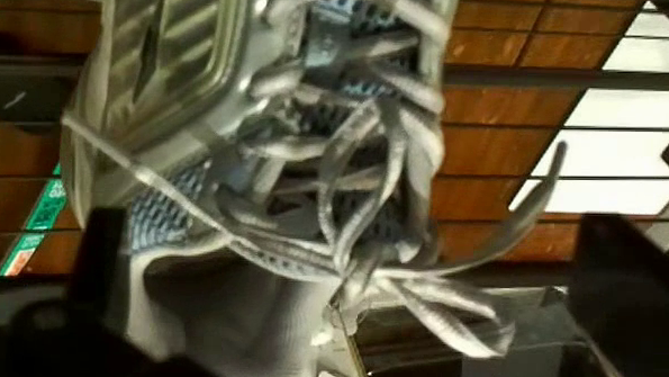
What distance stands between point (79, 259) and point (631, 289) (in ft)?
0.301

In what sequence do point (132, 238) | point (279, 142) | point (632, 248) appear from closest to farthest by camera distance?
point (632, 248) < point (279, 142) < point (132, 238)

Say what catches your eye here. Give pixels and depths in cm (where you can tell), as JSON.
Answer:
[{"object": "loose laces", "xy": [419, 137]}, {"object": "shoe", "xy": [308, 34], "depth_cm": 19.4}]

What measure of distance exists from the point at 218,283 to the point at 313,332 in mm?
39

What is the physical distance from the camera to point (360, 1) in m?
0.195

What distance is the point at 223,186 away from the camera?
19.5 centimetres

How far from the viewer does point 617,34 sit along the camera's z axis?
78.2 cm

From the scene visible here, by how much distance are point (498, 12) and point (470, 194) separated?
0.239 m

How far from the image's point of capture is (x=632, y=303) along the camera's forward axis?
0.490 feet

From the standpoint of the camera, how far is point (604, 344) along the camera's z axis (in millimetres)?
158

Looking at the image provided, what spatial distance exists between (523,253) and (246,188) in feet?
2.799

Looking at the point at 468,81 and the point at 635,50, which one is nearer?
the point at 468,81

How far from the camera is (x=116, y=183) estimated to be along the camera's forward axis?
23.0 cm

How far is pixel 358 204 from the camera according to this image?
19.5 centimetres

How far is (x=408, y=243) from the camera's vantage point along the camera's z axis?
19.9cm

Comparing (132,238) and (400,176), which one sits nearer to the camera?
(400,176)

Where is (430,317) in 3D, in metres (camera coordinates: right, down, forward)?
(0.021, 0.029, 0.195)

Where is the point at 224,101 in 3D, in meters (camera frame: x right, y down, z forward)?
(-0.026, -0.021, 0.195)
